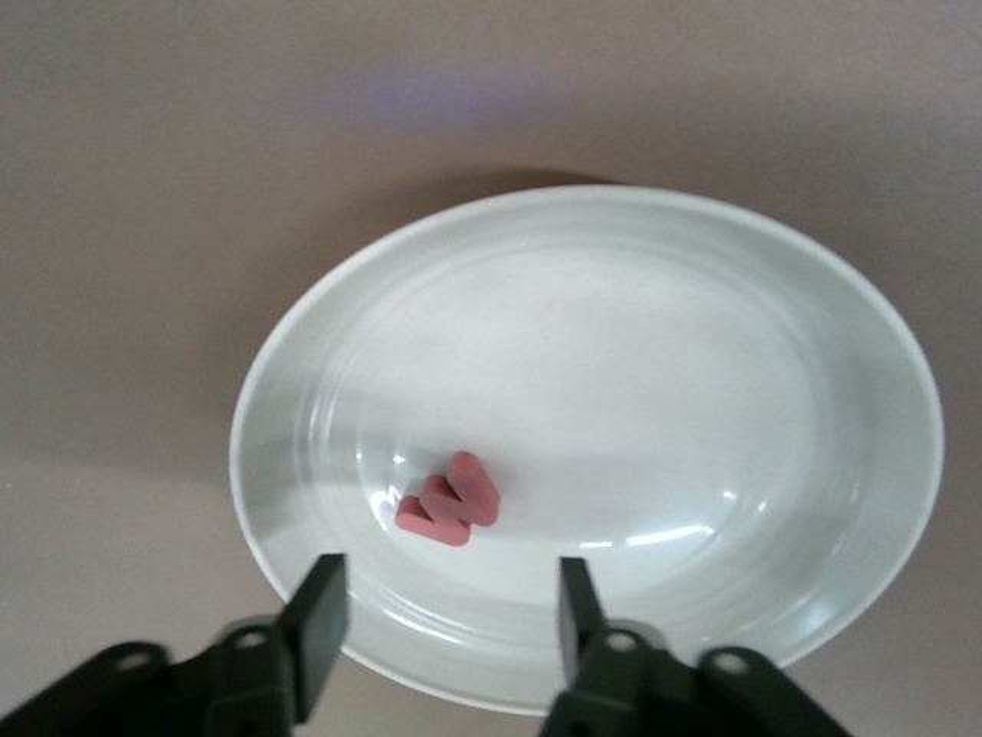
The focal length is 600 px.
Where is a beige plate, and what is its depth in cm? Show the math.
Location: (616, 353)
Edges: (237, 514), (930, 372)
Size in pixels = √((930 − 237)² + (514 − 372)²) = 707 px
Physical size ≈ 18.7 cm
Depth = focal length × physical size ÷ size in pixels = 600 × 18.7 ÷ 707 = 15.9 cm
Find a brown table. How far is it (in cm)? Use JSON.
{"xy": [140, 185], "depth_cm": 15.1}
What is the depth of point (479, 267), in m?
0.149
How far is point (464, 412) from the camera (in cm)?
17.8
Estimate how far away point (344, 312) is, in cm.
14.8
